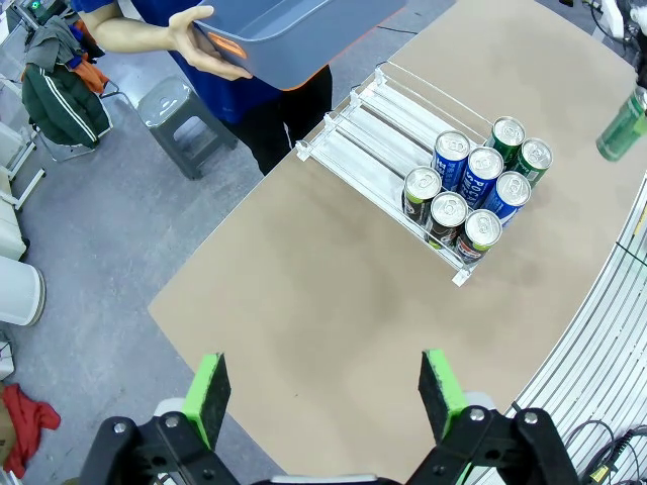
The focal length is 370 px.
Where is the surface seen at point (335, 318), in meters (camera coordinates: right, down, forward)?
(0.017, 0.120, 0.584)

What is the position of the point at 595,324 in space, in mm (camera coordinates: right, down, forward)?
(573, 168, 604)

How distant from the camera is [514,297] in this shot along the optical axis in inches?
21.21

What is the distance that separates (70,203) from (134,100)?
802 mm

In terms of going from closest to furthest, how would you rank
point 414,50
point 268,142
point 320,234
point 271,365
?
point 271,365 < point 320,234 < point 414,50 < point 268,142

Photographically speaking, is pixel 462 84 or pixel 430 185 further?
pixel 462 84

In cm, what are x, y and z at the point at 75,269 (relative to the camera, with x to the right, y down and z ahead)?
(-146.4, 14.1, 178.3)

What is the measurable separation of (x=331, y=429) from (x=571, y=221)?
55.2cm

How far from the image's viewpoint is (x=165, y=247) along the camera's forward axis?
5.612ft

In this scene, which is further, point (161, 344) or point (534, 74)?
point (161, 344)

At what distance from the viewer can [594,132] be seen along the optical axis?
578 millimetres

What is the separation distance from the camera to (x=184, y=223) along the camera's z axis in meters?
1.725

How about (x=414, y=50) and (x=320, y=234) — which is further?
(x=414, y=50)

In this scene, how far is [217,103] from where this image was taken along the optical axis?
30.18 inches

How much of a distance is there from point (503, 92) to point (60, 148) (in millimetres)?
2743

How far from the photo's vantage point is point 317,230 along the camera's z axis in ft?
2.064

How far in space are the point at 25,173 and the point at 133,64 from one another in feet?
4.058

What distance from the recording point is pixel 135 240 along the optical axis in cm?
175.4

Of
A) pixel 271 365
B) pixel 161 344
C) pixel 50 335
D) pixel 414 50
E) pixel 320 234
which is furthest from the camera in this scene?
pixel 50 335

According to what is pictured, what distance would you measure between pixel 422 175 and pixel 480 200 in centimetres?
10.5

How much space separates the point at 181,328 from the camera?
2.057 ft

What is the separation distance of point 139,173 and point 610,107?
2.132 metres

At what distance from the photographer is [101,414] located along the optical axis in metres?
1.523
